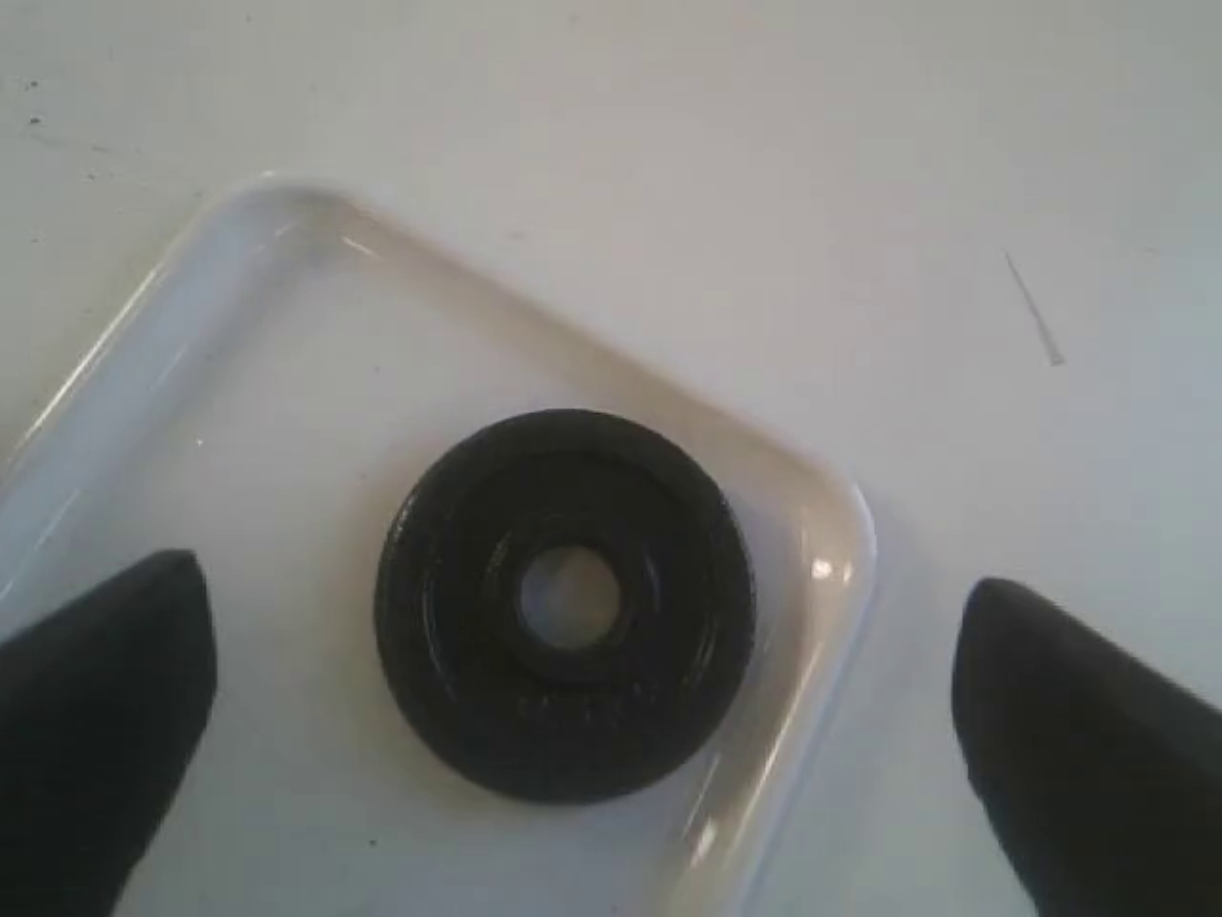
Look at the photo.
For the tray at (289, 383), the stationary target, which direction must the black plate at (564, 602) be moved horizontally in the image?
left
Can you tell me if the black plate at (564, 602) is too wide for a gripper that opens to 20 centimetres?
no
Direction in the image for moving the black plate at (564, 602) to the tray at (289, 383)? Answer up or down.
up
